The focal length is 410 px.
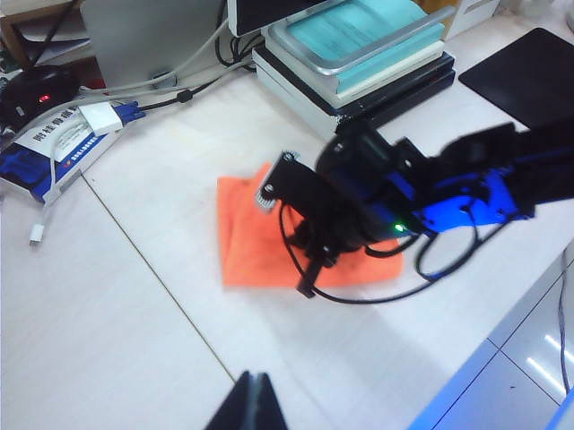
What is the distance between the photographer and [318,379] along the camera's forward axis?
44.2cm

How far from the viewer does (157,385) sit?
42.3 cm

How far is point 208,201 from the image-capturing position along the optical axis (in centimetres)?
56.0

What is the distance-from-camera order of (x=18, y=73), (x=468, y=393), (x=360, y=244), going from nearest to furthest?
(x=360, y=244) < (x=18, y=73) < (x=468, y=393)

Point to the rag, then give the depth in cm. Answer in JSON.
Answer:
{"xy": [247, 233], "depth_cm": 51.8}

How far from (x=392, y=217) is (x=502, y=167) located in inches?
3.59

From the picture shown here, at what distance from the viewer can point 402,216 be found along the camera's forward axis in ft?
1.12

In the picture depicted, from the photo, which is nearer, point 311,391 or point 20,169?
point 311,391

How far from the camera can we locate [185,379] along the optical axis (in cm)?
42.9

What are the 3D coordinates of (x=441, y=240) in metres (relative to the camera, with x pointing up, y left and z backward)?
(-0.033, -0.202, -0.560)

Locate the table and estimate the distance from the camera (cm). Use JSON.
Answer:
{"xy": [135, 313], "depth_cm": 46.3}

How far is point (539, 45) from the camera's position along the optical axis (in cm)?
86.5

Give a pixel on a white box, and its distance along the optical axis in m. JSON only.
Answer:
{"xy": [55, 148], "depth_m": 0.554}

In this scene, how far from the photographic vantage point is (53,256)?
492 millimetres

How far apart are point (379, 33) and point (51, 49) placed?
0.49 m

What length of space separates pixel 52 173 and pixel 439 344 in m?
0.53

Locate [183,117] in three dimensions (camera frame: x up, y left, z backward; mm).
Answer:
(155, 175, -643)

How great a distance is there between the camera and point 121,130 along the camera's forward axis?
59.9 centimetres

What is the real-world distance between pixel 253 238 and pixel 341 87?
0.26 m

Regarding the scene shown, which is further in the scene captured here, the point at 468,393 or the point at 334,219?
the point at 468,393
